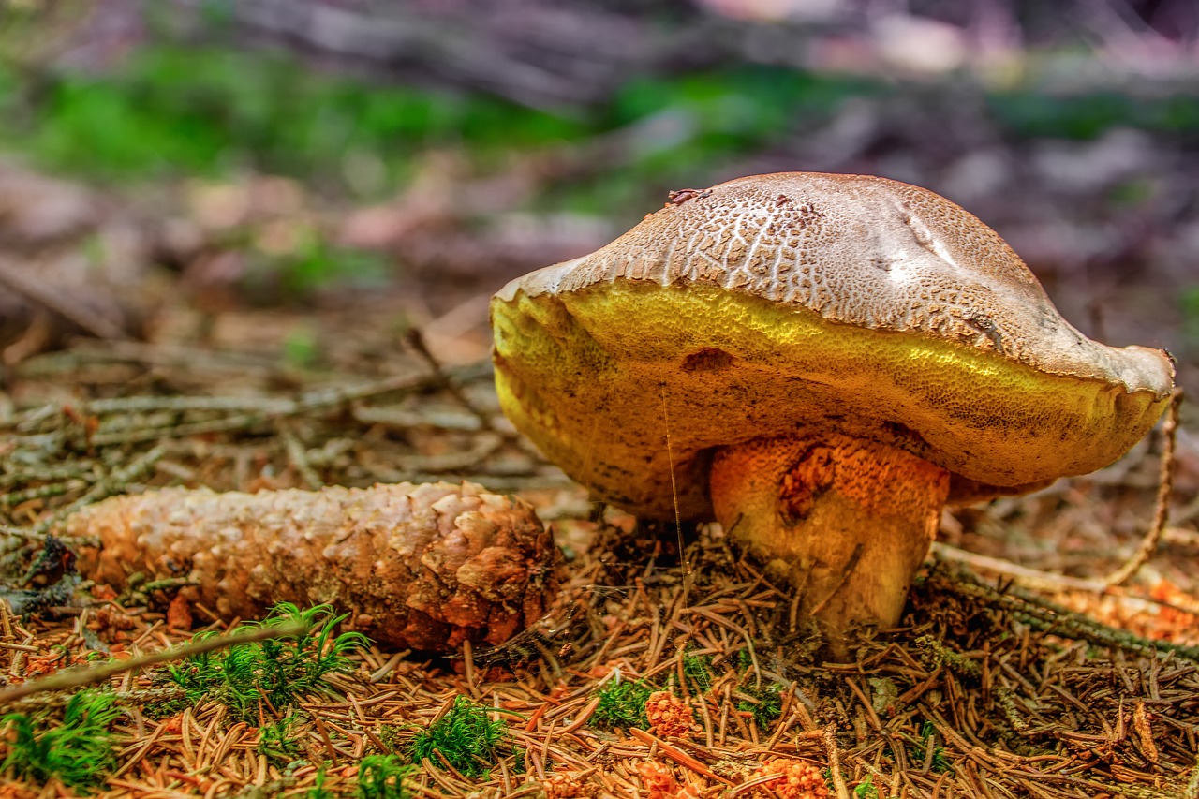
(1) 0.1 m wide hole, the mushroom stem pass or not
[A] Yes [B] No
Solution: A
(2) Of the mushroom cap @ (808, 346) and the mushroom stem, which is a longer way from the camera?
[A] the mushroom stem [B] the mushroom cap
Solution: A
